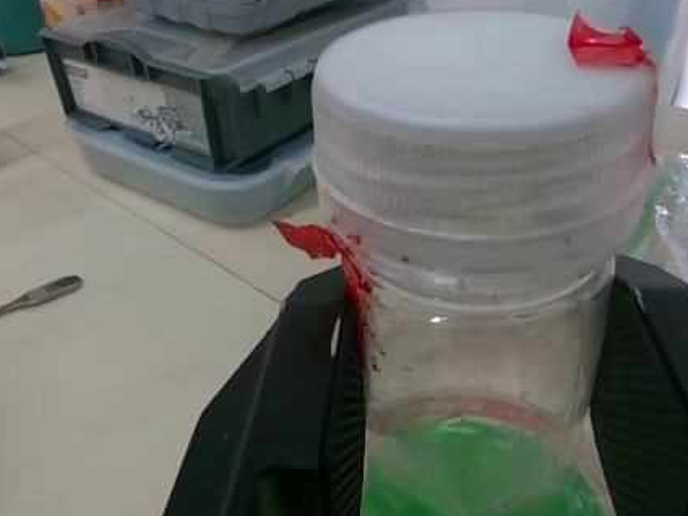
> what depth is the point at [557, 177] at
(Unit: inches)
2.3
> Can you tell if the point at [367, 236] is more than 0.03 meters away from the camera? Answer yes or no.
yes
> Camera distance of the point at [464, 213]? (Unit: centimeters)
6.1
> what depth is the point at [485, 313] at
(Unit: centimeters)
6.9
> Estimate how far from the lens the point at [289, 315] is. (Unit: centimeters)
7.6
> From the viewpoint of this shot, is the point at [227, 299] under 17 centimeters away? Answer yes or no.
no
